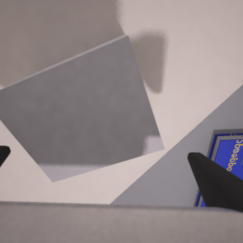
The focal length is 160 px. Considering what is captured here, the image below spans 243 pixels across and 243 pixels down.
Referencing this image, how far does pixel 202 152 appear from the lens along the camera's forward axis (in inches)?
5.55

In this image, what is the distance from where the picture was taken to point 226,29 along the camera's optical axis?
9.7 centimetres

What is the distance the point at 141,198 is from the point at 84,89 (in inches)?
5.68

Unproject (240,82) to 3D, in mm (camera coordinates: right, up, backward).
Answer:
(82, 27, -112)

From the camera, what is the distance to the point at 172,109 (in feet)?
0.399

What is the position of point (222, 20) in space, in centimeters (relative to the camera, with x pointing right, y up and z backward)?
(5.9, 5.9, -9.5)

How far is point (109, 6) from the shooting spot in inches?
3.61

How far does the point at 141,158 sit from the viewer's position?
14.4 cm

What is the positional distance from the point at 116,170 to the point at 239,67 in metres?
0.124

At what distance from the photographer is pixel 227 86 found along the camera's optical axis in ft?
0.373

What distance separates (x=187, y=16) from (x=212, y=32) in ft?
0.059

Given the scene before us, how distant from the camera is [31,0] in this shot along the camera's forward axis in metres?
0.090

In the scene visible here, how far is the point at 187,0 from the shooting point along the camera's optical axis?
9.0cm

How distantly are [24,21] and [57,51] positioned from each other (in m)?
0.022

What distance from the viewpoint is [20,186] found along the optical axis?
0.160m

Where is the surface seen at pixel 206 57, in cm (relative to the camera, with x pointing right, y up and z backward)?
(5.5, 4.1, -10.5)
